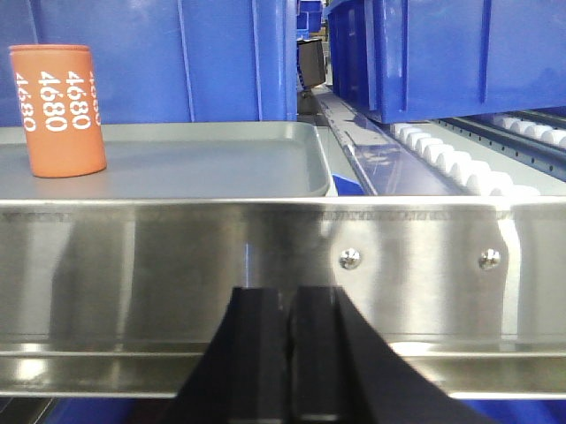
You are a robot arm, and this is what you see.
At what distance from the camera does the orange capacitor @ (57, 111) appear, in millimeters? Approx. 265 mm.
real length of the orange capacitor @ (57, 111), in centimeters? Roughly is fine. Approx. 8 cm.
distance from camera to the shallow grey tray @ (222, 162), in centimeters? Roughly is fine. Approx. 33 cm.
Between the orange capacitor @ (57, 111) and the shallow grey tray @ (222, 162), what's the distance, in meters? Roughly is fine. Approx. 0.11 m.
